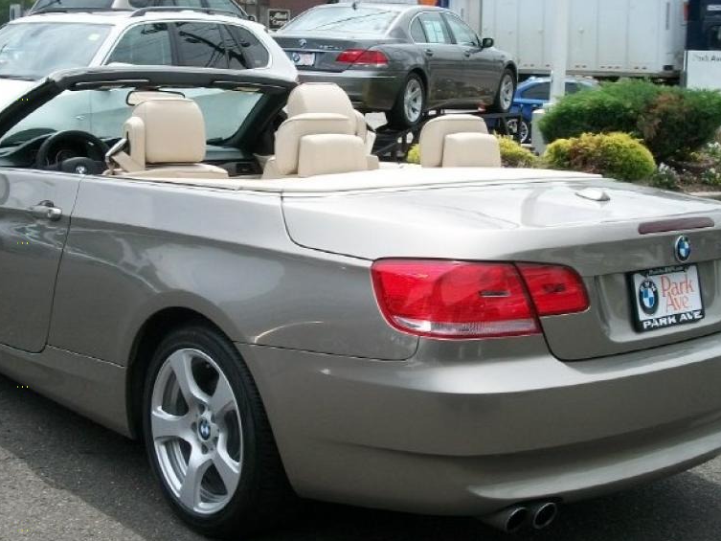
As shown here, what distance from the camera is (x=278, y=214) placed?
346cm

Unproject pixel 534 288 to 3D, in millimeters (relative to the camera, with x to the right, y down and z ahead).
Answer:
(470, 49, 3134)

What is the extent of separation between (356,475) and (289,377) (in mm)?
331

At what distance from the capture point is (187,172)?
4.49m

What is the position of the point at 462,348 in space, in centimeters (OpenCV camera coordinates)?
(27, 20, 305)

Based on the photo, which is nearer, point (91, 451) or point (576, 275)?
point (576, 275)

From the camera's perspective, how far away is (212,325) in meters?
3.56

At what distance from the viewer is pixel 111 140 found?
5.26 m

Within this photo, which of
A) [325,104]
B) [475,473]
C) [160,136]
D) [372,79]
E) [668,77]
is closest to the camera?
[475,473]

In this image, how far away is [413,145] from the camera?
13680mm

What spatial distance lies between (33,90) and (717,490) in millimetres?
3024

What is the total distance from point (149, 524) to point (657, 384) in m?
1.70

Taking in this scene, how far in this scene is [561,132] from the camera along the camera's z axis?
13292 millimetres

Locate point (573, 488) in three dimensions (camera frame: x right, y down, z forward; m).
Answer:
(0.58, 0.59, 3.16)

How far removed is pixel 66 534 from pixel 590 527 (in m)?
1.74

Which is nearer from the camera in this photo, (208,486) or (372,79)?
(208,486)

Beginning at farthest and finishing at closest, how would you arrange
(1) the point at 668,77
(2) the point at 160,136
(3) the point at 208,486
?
(1) the point at 668,77 > (2) the point at 160,136 > (3) the point at 208,486

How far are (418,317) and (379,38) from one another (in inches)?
422

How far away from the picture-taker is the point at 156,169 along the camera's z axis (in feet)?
14.4

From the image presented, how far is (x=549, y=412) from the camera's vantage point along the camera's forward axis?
308cm

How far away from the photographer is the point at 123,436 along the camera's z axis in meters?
4.59

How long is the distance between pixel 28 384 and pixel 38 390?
0.31ft

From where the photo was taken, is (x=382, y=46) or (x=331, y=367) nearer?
(x=331, y=367)
